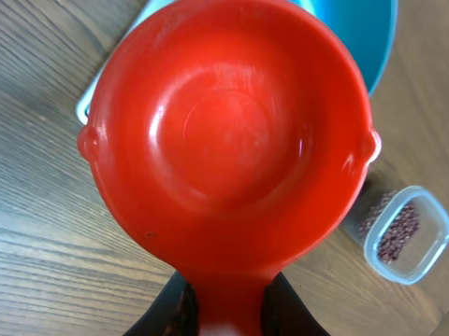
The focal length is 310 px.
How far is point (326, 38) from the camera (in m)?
0.078
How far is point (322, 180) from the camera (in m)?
0.088
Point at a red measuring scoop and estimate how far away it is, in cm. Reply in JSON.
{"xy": [228, 140], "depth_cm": 9.5}
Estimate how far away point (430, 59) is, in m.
0.412
